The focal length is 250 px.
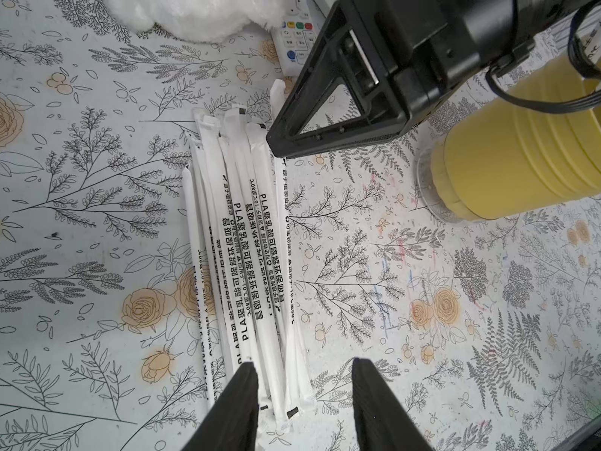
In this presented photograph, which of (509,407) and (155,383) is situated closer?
(155,383)

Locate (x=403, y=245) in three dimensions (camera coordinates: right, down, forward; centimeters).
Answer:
(11.6, 2.2, 28.3)

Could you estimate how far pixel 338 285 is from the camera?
0.24m

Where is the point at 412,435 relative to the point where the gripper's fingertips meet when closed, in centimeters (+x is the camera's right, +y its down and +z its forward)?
(2.6, -0.4, -3.5)

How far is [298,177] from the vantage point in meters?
0.25

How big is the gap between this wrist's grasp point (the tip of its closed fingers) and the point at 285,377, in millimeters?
125

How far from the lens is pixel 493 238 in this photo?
0.34m

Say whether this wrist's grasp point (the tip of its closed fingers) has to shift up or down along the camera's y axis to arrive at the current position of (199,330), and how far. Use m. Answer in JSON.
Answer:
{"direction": "down", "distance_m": 0.024}

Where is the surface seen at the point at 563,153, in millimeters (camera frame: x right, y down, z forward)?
(190, -48, 181)

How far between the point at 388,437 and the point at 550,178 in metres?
0.24

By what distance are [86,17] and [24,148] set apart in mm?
117

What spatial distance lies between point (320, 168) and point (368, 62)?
5.59 inches

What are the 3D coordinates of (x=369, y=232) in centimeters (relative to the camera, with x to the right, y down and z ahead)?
(7.4, 0.8, 27.0)

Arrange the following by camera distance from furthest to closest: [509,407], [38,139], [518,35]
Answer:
1. [509,407]
2. [38,139]
3. [518,35]

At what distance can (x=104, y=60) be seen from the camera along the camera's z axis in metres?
0.21

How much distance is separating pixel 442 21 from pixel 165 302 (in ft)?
0.73

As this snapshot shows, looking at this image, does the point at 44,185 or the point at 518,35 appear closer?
the point at 518,35

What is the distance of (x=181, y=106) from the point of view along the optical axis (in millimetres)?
226

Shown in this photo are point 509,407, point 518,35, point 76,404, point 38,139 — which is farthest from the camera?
point 509,407

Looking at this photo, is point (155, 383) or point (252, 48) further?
point (252, 48)

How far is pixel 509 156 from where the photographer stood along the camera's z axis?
210 millimetres

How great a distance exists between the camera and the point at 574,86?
0.17 metres

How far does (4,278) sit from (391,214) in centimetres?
31.8

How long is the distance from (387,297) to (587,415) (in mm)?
352

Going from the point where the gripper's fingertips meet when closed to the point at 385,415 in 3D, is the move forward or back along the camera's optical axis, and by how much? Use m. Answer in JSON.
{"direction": "back", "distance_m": 0.029}

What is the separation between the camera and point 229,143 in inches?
8.82

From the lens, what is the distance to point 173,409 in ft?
0.59
